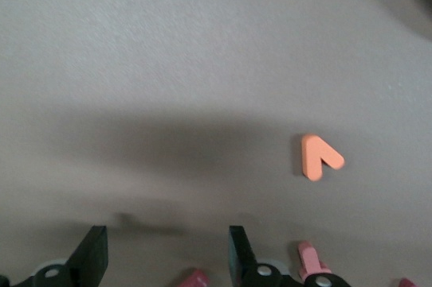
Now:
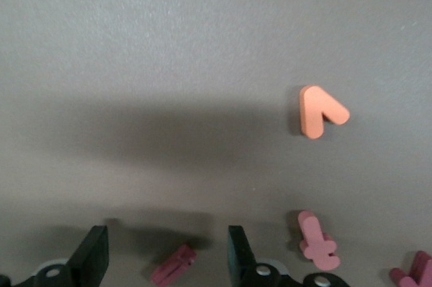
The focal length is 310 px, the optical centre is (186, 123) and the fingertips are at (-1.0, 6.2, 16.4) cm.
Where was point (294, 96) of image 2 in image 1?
[297, 142]
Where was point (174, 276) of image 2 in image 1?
out of view
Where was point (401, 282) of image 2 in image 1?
out of view
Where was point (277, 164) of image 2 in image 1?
[281, 199]
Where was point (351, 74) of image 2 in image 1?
[345, 125]
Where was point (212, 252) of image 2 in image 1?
[222, 276]
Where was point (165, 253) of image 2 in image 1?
[181, 278]
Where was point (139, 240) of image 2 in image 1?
[155, 263]
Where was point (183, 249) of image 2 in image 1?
[197, 274]
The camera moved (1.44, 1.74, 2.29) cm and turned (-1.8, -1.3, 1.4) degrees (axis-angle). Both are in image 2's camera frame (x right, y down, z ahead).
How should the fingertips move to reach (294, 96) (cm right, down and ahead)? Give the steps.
Same point in image 1: (297, 142)
Lens distortion: small
Corrected for the turn = (297, 142) rotated by (1.8, 1.3, -1.4) degrees = (305, 130)
Parallax in y = 130 − 96 = 34 px
Pixels from centre = 130 − 123 = 7 px
Depth = (focal length × move down − pixels from centre × move ahead) / parallax = (310 × 1.74 − 7 × 2.29) / 34 = (539.4 − 16.03) / 34 = 523.37 / 34 = 15.4 cm
Right of the camera = (x − centre x) × depth / focal length = (294 − 186) × 15.4 / 310 = 5.4 cm
Down from the camera = (y − centre y) × depth / focal length = (96 − 123) × 15.4 / 310 = -1.3 cm
Offset = (right, down, depth) − fingertips = (5.4, -1.3, 15.4) − (-1.0, 6.2, 16.4) = (6.4, -7.5, -1.0) cm
Is that point where the fingertips would close? no
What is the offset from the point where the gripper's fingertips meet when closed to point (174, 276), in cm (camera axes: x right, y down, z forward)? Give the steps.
Same point in image 1: out of view, so can't triangulate
Depth by eye ≈ 16.0 cm
Right of the camera = (x − centre x) × depth / focal length = (174 − 186) × 16.0 / 310 = -0.6 cm
Down from the camera = (y − centre y) × depth / focal length = (276 − 123) × 16.0 / 310 = 7.9 cm
Offset = (right, down, depth) − fingertips = (-0.6, 7.9, 16.0) − (-1.0, 6.2, 16.4) = (0.4, 1.7, -0.4) cm
Is that point where the fingertips would close? maybe
